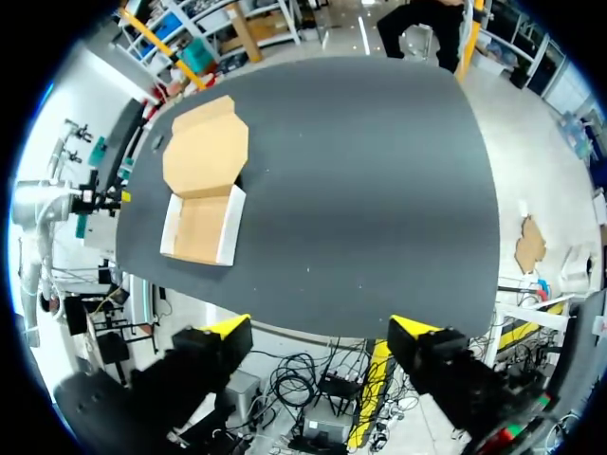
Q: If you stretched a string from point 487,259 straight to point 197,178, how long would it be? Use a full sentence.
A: Point 197,178 lies at a distance from point 487,259 of about 22.4 inches.
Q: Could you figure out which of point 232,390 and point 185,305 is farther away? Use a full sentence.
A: Of point 232,390 and point 185,305, the one sitting further away is point 185,305.
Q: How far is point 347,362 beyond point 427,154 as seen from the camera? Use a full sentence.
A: Relative to point 427,154, point 347,362 is further back by 23.0 inches.
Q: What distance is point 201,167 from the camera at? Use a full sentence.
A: Relative to the camera, point 201,167 sits at a depth of 12.8 inches.
